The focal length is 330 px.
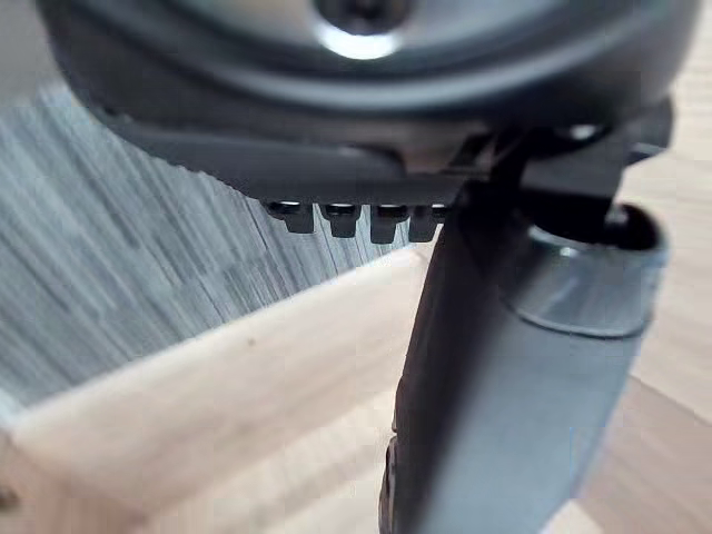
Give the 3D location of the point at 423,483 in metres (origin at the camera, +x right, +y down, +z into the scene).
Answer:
(0.010, 0.038, 0.063)

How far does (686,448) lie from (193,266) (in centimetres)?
74.7

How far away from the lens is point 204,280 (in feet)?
2.086

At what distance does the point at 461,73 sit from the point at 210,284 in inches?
26.94

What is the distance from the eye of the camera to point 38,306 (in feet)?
1.772

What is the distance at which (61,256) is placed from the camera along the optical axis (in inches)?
20.67

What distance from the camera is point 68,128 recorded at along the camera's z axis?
46.3cm

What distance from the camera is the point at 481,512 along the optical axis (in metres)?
0.061

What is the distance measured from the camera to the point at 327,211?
0.129 meters

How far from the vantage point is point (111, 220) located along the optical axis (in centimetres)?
53.4

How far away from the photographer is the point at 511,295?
0.145ft

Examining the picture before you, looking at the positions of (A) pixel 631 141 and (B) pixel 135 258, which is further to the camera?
(B) pixel 135 258

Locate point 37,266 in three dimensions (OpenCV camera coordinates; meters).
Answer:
(-0.522, -0.027, 0.516)

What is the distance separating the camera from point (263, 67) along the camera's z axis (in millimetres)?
39

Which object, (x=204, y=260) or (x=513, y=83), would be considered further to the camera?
(x=204, y=260)

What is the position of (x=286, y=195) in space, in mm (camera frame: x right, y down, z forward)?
(-21, -22, 81)

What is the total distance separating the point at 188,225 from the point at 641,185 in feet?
2.101

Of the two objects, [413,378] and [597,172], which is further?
[413,378]

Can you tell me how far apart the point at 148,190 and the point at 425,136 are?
62.6cm

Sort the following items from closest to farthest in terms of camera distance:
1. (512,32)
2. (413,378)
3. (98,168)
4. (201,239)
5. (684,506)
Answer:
1. (512,32)
2. (413,378)
3. (684,506)
4. (98,168)
5. (201,239)

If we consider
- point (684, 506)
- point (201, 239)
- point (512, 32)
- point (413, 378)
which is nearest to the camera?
point (512, 32)

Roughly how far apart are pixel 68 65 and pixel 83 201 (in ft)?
2.046

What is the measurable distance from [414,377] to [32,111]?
64.5 cm
